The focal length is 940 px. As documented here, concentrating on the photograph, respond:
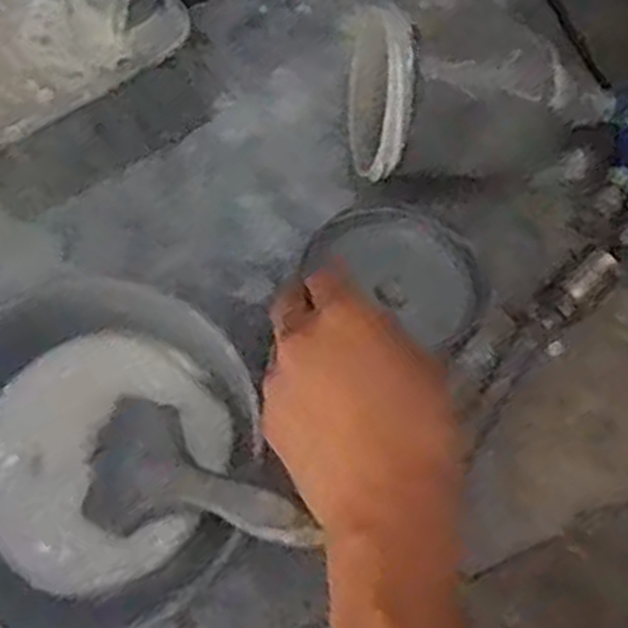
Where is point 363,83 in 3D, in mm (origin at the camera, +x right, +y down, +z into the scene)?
(30, -139, 553)

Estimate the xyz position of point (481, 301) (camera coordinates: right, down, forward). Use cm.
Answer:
(9.6, -0.8, 54.1)

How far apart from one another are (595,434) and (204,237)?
9.96 inches

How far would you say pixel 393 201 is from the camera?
536mm

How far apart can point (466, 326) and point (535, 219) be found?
75mm

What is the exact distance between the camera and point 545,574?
1.906 feet

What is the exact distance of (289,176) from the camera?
1.872 ft

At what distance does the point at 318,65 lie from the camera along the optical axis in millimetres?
588

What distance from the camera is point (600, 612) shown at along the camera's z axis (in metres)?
0.57

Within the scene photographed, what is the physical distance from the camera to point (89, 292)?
483 millimetres

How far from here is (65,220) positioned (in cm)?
56.6

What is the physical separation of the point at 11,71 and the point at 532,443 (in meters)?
0.35

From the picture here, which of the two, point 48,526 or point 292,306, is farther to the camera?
point 48,526

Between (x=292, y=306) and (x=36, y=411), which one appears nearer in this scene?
(x=292, y=306)

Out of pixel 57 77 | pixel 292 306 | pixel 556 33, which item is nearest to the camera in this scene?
pixel 292 306

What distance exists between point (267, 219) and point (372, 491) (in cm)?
25.3

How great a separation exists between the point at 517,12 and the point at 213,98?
0.677 feet

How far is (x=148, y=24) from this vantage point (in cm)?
49.7

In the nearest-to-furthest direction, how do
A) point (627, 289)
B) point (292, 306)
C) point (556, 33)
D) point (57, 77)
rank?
point (292, 306) < point (57, 77) < point (627, 289) < point (556, 33)

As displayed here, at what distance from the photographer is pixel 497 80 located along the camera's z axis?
491mm

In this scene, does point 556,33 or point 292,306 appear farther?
point 556,33

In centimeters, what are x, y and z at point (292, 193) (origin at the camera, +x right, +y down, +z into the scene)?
(-1.3, -7.5, 56.8)

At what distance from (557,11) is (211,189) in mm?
261
